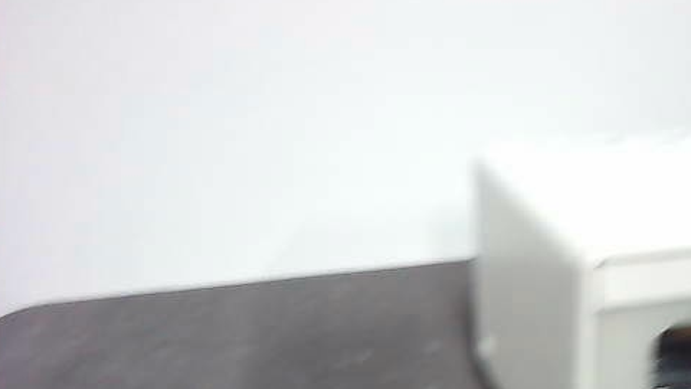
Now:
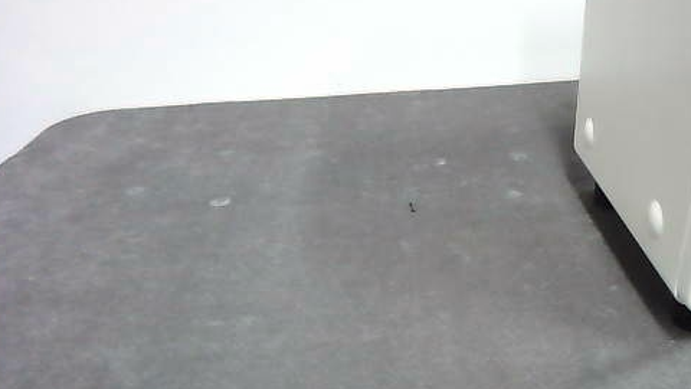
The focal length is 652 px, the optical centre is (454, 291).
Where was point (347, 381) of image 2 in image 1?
out of view
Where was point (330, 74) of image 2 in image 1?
[260, 262]
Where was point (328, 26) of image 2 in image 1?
[259, 224]
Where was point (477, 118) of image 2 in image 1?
[394, 305]
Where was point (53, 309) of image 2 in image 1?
out of view
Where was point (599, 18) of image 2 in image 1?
[491, 266]
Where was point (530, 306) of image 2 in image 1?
out of view
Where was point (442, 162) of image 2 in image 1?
[365, 356]
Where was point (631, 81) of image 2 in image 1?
[516, 330]
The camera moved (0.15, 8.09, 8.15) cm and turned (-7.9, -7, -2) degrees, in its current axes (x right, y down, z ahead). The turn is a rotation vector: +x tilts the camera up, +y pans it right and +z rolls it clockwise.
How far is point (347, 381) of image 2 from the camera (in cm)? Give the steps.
Same point in image 1: out of view, so can't triangulate
Depth ≈ 31.6 cm
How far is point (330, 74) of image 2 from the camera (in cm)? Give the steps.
Same point in image 1: (260, 262)
Lens distortion: small
Corrected for the turn = (260, 262) rotated by (7.9, 7, 2) degrees = (344, 167)
Shift in y = 167 - 74 = 93 px
Pixels from centre = 167 - 291 = -124 px
Depth = (focal length * move down - pixels from centre * move ahead) / shift = (652 * 8.09 - (-124) * 8.15) / 93 = (5274.68 - (-1010.6)) / 93 = 6285.28 / 93 = 67.6 cm
